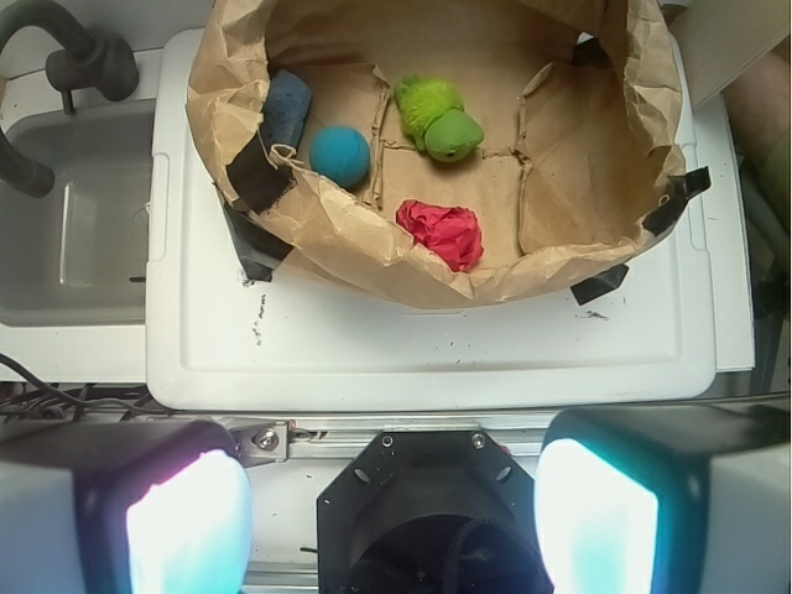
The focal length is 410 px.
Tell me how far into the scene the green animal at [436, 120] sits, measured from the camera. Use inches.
10.7in
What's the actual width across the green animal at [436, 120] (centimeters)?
4.3cm
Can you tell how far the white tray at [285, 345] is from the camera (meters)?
0.287m
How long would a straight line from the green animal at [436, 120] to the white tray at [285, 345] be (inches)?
7.3in
